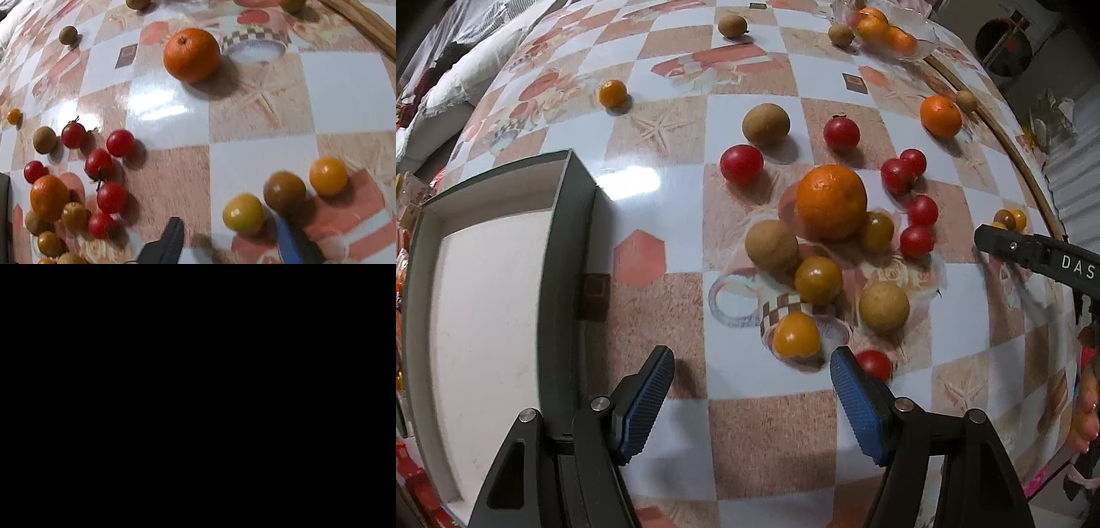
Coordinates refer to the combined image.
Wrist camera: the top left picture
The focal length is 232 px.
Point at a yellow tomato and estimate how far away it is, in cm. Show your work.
Position in the image: (243, 213)
Edges: (227, 203), (264, 226)
Span in the image = sqrt((264 - 227)**2 + (226 - 203)**2) = 44 px
Real span ~ 2.3 cm
Depth = focal length * real span / span in the image = 232 * 2.3 / 44 = 12.1 cm
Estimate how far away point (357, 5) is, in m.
0.134
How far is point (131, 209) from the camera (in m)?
0.145
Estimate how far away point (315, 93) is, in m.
0.137
